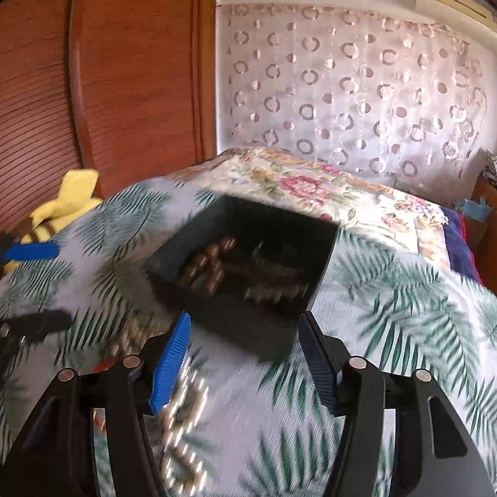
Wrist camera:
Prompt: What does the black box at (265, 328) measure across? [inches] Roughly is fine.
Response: Approximately 5 in.

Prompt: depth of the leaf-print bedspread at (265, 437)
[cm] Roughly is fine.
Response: Approximately 12 cm.

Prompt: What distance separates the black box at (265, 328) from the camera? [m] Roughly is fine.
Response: Approximately 0.14 m.

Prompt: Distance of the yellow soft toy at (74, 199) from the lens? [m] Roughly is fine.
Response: Approximately 0.51 m.

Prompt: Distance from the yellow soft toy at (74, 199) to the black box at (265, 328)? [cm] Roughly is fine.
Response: Approximately 65 cm.

